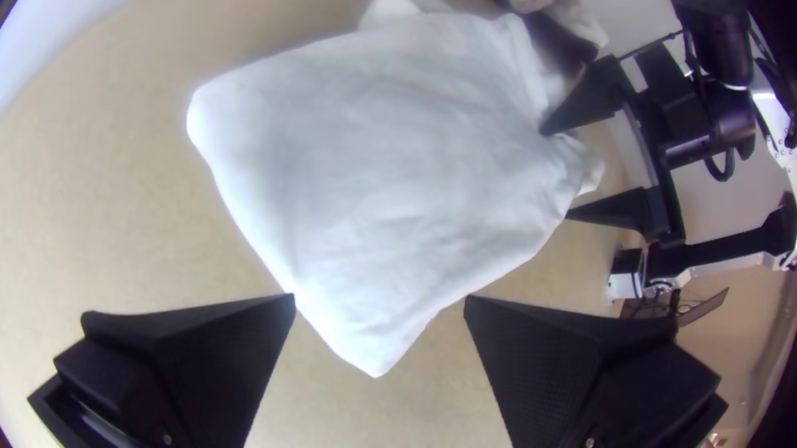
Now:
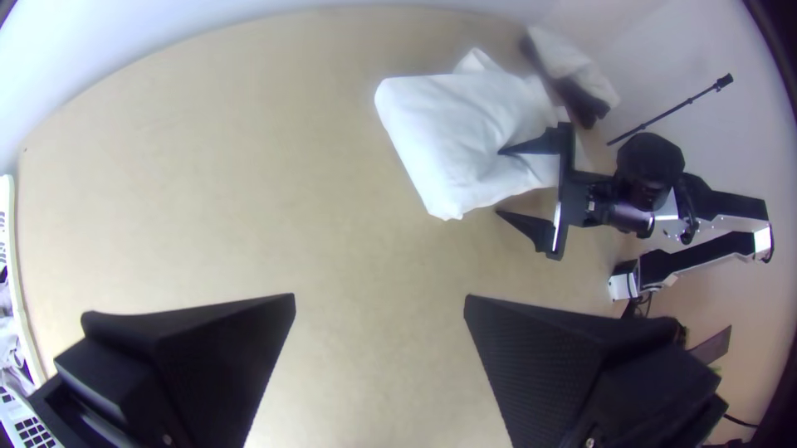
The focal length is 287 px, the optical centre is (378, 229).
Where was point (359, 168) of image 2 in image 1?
[196, 289]
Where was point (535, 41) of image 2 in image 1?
out of view
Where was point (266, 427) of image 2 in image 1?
out of view
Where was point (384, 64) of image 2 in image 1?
[226, 50]
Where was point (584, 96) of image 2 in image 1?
[568, 36]
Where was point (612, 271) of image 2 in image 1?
[611, 269]
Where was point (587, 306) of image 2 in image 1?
hidden
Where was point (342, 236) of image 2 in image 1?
hidden
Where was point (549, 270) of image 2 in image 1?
hidden
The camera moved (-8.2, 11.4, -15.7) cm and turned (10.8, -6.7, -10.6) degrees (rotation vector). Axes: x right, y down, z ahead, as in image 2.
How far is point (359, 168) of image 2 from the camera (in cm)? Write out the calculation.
In image 1: (196, 289)
Lens distortion: too large to triangulate
Estimated depth ≈ 31.2 cm
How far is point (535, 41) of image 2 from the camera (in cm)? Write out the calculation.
In image 1: out of view, so can't triangulate
Estimated depth ≈ 48.1 cm
